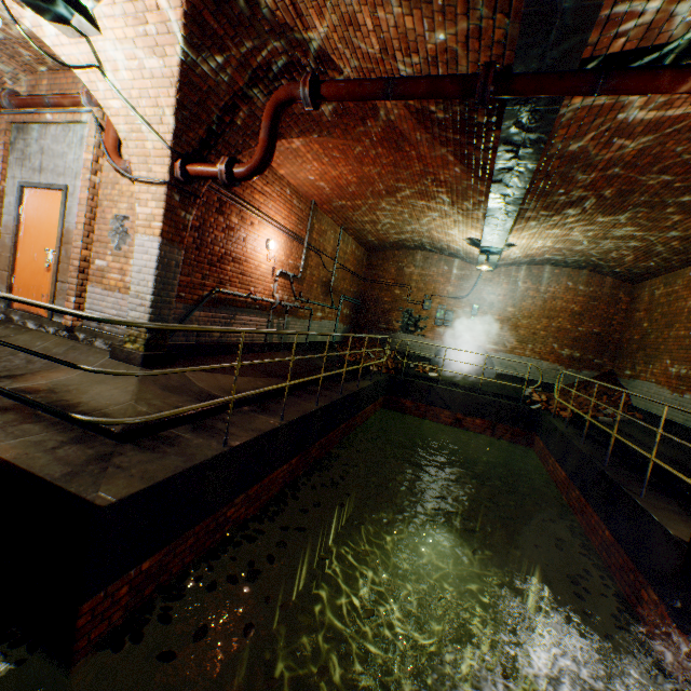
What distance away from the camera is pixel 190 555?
11.8 ft

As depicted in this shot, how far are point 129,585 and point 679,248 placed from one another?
1156 centimetres

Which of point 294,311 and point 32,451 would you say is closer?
point 32,451

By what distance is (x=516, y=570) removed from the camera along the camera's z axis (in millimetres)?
9367

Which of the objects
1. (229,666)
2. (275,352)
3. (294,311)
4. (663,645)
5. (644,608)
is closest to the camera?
(663,645)

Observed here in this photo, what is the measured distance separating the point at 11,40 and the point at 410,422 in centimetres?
1207

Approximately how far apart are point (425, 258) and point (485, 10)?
10778 millimetres

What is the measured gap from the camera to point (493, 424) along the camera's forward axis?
10.8 meters

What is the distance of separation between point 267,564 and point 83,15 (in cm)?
746

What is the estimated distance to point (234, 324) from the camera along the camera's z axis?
712 cm

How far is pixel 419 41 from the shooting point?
12.1 ft

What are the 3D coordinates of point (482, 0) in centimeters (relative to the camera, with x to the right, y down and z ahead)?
(117, -296, 296)

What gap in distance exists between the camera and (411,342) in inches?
545

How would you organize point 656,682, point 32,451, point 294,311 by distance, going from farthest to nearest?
point 294,311, point 656,682, point 32,451

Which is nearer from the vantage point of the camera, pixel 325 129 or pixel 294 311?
pixel 325 129

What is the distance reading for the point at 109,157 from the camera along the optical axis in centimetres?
515

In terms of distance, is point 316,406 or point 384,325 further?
point 384,325

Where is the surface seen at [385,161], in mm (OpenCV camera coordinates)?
(791, -3594, 6746)

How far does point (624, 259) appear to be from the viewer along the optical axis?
973 centimetres

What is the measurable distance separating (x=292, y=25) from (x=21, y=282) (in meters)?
6.08

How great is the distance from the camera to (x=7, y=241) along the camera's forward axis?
6.14 metres

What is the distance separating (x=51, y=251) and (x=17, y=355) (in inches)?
72.3

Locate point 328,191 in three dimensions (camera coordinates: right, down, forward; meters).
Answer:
(-0.41, -3.79, 8.50)
